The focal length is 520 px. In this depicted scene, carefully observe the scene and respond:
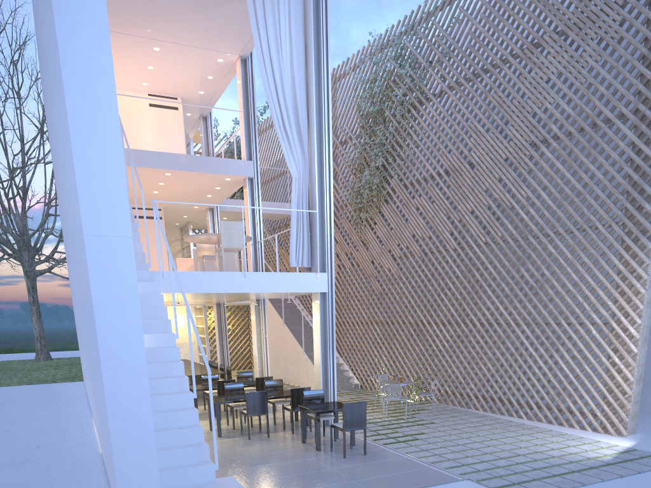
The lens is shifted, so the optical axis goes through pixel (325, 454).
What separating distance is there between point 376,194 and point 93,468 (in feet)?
15.8

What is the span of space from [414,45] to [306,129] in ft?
8.03

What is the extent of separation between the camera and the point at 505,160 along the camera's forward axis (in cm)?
493

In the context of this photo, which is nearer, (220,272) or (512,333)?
(220,272)

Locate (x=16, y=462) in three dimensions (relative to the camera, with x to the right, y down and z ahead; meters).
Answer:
(-2.39, 0.06, 4.04)

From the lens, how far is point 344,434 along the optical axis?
3.84 meters

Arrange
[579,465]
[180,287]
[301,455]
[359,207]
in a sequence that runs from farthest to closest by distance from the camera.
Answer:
[359,207]
[301,455]
[579,465]
[180,287]

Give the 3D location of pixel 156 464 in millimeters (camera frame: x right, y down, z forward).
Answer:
(-804, 47, 2482)

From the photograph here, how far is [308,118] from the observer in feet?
14.3

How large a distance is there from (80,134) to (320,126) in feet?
9.43

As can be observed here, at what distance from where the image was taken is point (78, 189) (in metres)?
2.10

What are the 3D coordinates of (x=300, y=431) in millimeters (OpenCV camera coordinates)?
(-232, -213, 4830)

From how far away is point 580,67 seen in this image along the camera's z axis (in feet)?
13.6

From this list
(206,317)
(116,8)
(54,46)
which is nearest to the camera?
(54,46)

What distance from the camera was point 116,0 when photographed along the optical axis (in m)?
4.58

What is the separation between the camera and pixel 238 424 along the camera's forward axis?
5178 millimetres

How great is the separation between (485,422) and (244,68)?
15.3ft

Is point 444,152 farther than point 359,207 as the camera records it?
No

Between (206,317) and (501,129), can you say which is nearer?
(501,129)

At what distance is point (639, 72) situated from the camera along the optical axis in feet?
12.7

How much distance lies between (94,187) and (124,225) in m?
0.17

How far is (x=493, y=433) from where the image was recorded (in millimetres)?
4565

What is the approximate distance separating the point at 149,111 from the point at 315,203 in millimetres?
3611
